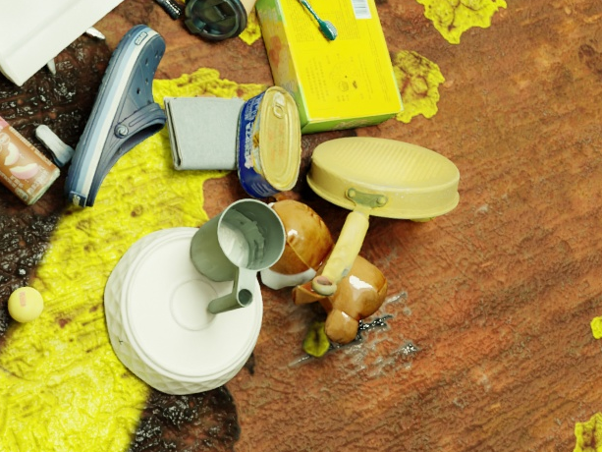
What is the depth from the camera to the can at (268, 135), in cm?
117.8
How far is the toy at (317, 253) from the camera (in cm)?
114.6
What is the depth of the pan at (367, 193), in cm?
111.2
